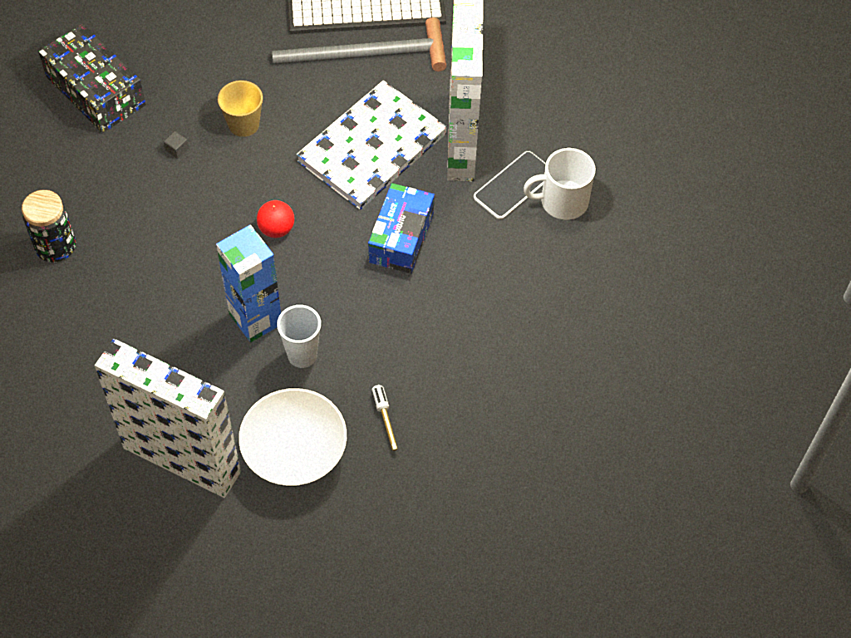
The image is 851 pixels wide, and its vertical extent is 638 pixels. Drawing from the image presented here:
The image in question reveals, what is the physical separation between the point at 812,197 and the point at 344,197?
0.844m

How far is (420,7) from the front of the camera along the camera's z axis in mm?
2999

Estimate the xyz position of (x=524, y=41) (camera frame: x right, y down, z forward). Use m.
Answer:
(0.190, -0.531, 2.978)

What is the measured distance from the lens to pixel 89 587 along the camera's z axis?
7.916ft

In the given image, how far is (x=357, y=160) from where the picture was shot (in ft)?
9.200

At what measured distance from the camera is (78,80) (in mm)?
2818

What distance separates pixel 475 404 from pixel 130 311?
61.6 centimetres

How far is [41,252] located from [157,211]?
0.715ft

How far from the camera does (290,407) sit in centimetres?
255.3

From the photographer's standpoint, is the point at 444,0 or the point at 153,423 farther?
the point at 444,0

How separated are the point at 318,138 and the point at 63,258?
50.5 cm

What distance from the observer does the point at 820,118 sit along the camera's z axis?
114.04 inches

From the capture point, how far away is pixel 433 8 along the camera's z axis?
299.5 cm

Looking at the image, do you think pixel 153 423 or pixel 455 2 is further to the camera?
pixel 455 2

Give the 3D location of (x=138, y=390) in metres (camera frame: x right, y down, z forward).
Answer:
(-0.422, 0.106, 2.285)

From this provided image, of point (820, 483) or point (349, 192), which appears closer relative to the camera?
point (820, 483)

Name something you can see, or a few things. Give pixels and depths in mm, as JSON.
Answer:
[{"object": "box", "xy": [249, 282], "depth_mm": 2485}, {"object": "cup", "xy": [300, 335], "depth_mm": 2615}]

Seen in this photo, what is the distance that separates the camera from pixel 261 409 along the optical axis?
2534 millimetres
